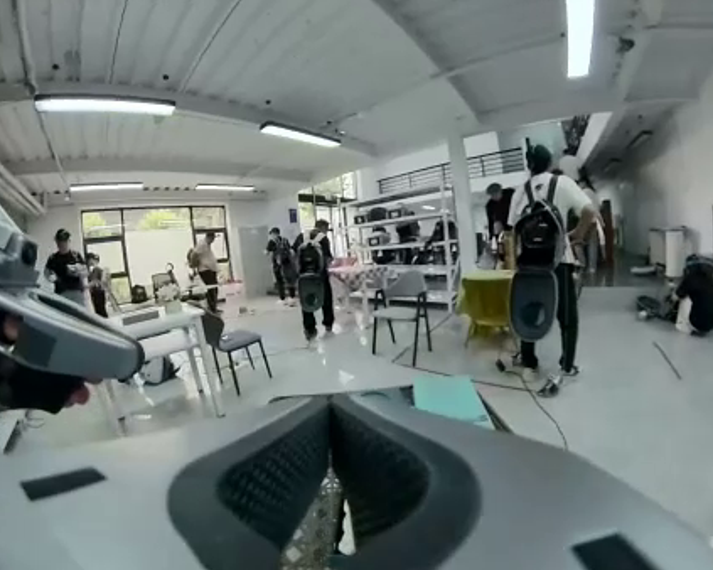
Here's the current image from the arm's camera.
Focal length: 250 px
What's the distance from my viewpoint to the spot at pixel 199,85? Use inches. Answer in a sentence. The estimated depth of the spot at pixel 199,85 from the camera is 73.3 in.
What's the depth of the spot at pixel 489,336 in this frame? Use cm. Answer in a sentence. From the viewpoint of this photo, the spot at pixel 489,336 is 256.3 cm away.
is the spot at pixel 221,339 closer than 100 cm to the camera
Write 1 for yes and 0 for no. 0
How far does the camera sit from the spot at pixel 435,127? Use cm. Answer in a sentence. Along the camera's viewing axis, the spot at pixel 435,127 is 367.2 cm out.
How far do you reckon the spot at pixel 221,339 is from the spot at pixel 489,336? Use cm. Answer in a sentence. The distance from the spot at pixel 221,339 to the spot at pixel 489,336 is 258.8 cm.
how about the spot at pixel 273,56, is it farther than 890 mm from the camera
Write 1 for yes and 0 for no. 1
